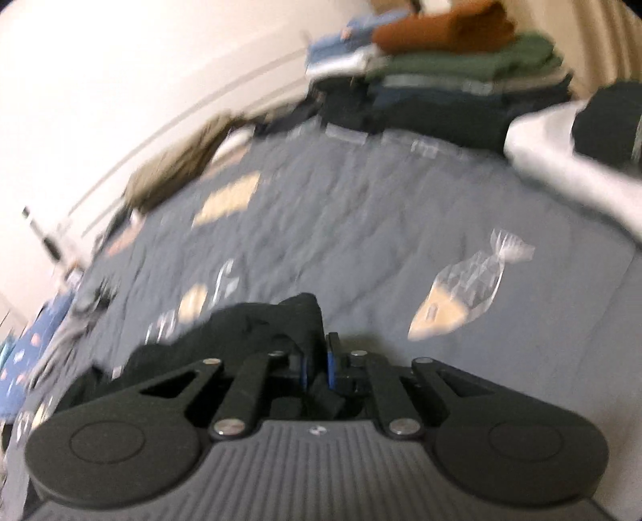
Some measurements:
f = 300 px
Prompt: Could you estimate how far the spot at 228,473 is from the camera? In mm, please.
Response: 42 mm or so.

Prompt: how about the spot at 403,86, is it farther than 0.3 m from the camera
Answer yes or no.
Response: Yes.

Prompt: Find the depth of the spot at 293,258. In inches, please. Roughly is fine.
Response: Depth: 15 in.

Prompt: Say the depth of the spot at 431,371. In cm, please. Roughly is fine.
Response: About 8 cm.

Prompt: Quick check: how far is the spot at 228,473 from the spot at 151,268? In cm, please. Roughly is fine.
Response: approx 73 cm

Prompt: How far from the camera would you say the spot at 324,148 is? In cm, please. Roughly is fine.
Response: The camera is 69 cm from the spot at 324,148.

